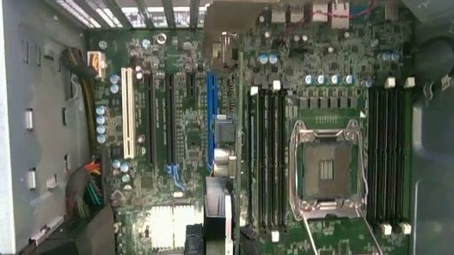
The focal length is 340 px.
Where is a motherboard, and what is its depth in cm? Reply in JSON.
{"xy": [320, 159], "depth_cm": 33.7}
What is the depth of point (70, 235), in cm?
22.7
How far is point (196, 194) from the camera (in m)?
0.334
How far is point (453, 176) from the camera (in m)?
0.290
